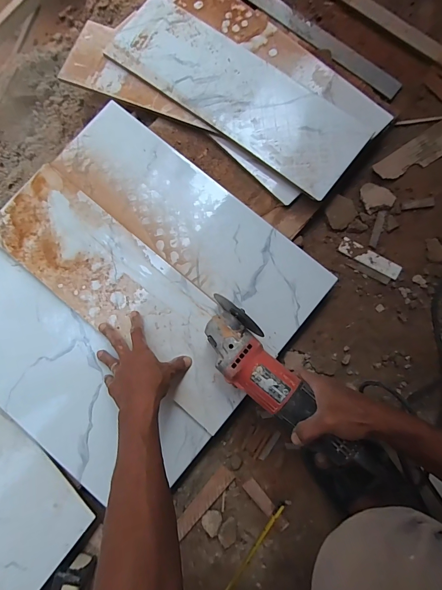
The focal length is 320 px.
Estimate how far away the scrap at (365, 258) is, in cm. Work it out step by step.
Edges: (340, 243), (399, 275)
True span ≈ 11.7 cm
Span in pixels = √((399 − 340)² + (275 − 243)²) = 67 px
Distance = focal length × true span / span in pixels = 320 × 11.7 / 67 = 55.9 cm
